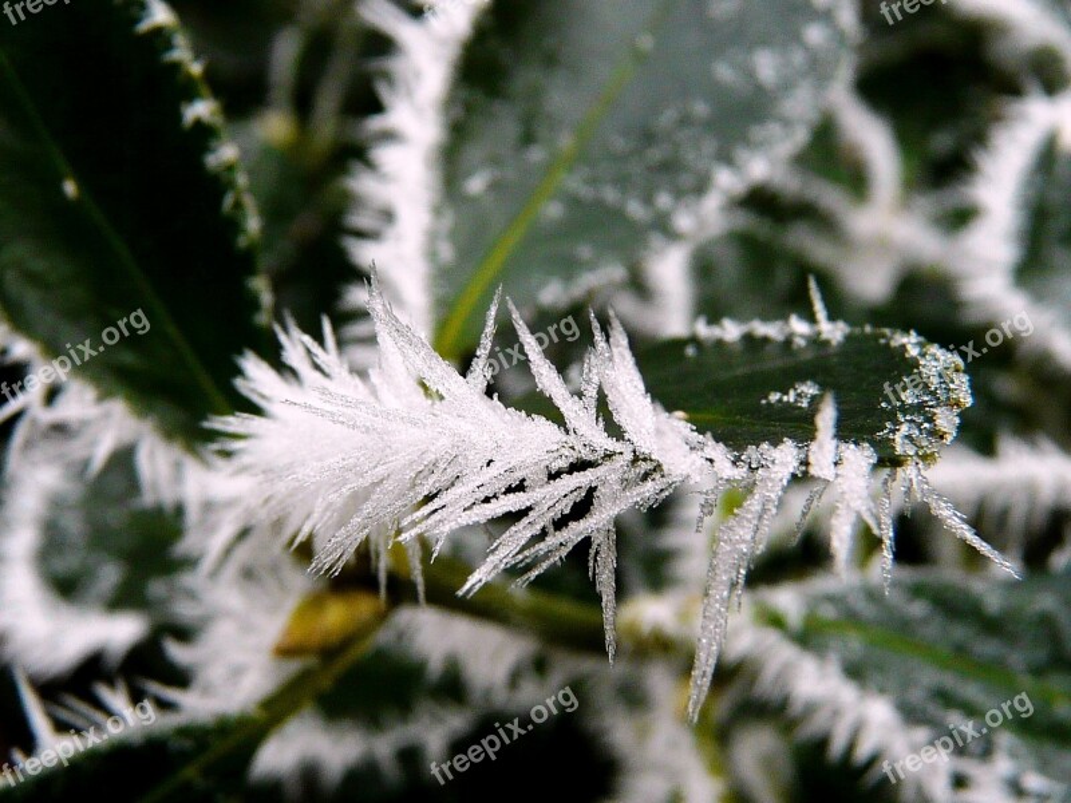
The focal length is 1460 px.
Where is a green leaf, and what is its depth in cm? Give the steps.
Position in the image: (799, 383)
Edge pixels: (644, 378), (968, 399)
Span in pixels = sqrt((968 - 644)^2 + (399 - 378)^2) = 325 px
Actual span ≈ 2.5 cm
Depth = focal length * actual span / span in pixels = 1460 * 2.5 / 325 = 11.2 cm
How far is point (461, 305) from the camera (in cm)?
16.9
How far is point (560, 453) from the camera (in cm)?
10.7
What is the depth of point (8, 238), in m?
0.139
